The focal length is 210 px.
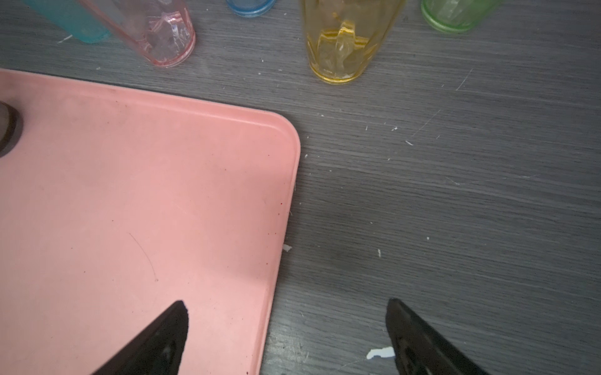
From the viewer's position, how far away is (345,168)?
0.191m

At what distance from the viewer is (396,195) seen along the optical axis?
0.183 metres

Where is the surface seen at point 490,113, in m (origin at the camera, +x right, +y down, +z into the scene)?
(0.181, -0.063, 0.189)

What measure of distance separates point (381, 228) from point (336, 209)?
4.0cm

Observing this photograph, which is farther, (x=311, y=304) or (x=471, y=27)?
(x=471, y=27)

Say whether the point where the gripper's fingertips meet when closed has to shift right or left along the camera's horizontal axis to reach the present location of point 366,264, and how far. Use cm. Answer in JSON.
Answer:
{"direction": "right", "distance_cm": 6.5}

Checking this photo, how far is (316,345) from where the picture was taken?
0.167 meters

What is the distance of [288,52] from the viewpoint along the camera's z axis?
217 mm

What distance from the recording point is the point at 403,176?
18.5 centimetres

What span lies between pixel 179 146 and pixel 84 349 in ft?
0.602

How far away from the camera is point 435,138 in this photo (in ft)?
0.620

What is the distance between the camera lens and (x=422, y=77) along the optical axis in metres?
0.201

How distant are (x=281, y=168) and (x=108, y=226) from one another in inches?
6.70

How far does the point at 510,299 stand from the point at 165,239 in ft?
0.943

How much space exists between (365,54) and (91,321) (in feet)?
1.041

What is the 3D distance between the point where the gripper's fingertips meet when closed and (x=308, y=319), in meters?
0.093

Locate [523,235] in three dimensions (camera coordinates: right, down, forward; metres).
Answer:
(0.189, 0.035, 0.169)

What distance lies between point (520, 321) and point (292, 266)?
0.580ft

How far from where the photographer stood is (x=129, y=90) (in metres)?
0.215

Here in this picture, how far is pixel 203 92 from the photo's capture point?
21.7 cm

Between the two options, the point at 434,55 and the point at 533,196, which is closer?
the point at 533,196

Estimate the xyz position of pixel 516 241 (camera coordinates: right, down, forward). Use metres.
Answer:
(0.183, 0.040, 0.169)

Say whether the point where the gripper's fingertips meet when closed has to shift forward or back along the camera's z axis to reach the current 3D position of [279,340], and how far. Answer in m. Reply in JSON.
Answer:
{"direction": "forward", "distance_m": 0.076}

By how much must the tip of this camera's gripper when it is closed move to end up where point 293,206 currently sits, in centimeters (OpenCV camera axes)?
(0.4, -3.6, 9.4)
